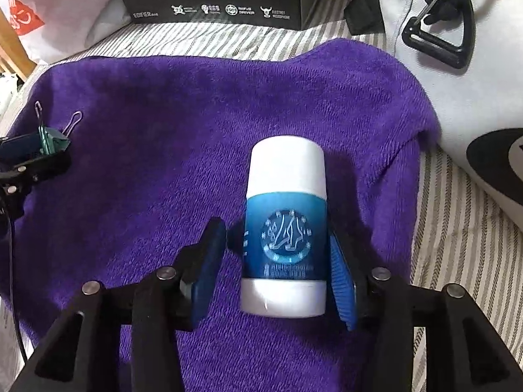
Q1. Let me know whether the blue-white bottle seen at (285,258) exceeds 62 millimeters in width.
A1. nope

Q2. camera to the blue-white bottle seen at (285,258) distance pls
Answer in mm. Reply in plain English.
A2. From the viewpoint of this photo, the blue-white bottle seen at (285,258) is 89 millimeters away.

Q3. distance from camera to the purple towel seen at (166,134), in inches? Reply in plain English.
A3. Looking through the camera, the purple towel seen at (166,134) is about 6.4 inches away.

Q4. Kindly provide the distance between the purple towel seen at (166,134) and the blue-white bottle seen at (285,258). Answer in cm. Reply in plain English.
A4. The straight-line distance between the purple towel seen at (166,134) and the blue-white bottle seen at (285,258) is 11.9 centimeters.

